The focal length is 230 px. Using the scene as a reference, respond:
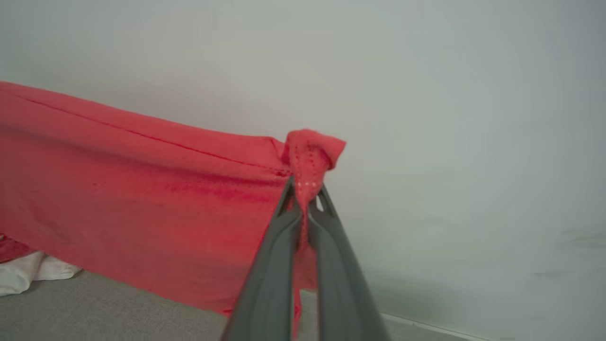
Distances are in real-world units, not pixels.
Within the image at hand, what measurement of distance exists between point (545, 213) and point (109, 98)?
1.909 ft

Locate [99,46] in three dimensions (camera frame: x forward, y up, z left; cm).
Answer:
(24.8, 13.4, 22.7)

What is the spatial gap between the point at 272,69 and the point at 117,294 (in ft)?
0.98

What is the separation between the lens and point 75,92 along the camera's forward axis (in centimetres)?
29.0

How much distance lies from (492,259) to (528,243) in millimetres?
55

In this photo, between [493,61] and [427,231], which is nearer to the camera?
[493,61]

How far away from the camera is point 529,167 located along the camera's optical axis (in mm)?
253

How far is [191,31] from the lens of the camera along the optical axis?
0.23m

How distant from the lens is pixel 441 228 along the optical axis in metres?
0.33

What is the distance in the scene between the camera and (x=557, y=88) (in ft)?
0.67

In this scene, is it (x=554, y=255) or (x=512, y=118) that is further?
(x=554, y=255)

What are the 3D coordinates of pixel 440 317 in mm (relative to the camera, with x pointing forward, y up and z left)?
(440, -298, -273)

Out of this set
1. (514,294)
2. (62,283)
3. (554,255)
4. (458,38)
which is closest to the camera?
(458,38)

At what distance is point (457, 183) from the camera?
0.28 metres

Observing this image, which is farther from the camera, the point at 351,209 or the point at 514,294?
the point at 514,294

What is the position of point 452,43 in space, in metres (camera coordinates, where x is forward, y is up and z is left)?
(0.199, 0.109, -0.133)

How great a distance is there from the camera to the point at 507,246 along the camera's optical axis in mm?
327

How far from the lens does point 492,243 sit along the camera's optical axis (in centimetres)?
32.8

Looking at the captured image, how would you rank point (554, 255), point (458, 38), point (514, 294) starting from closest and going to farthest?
point (458, 38) < point (554, 255) < point (514, 294)

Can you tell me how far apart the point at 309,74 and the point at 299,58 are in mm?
18

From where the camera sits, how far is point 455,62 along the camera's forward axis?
207 mm

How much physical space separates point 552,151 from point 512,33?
14.4 centimetres

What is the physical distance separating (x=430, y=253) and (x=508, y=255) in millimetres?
114
